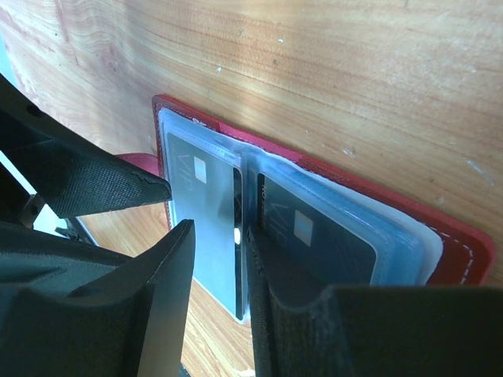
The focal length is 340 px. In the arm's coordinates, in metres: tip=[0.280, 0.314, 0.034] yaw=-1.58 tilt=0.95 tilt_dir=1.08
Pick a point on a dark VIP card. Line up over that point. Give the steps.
Dark VIP card: pixel (334, 255)
Spot straight below the gripper: (227, 224)
Offset right in the picture: about 0.054 m
Offset up in the picture: about 0.016 m (measured in the arm's xy plane; from this camera angle, the point appears below the landing spot)
Picture right, in the arm's axes = (cos(yaw), sin(yaw)) = (cos(-1.58), sin(-1.58)) = (-0.009, -1.000)
Picture up, in the arm's axes = (-sin(yaw), cos(yaw)) = (1.000, -0.009)
Move = offset right * picture right + offset up * picture up = 0.054 * (-0.009, -1.000) + 0.016 * (1.000, -0.009) = (0.016, -0.054) m
New position = tip + move = (0.280, 0.314) + (0.016, -0.054) = (0.296, 0.260) m
Length of the move = sqrt(0.016^2 + (-0.054)^2) = 0.056 m
Lined up already (within 0.02 m)? 0.056 >= 0.02, so no
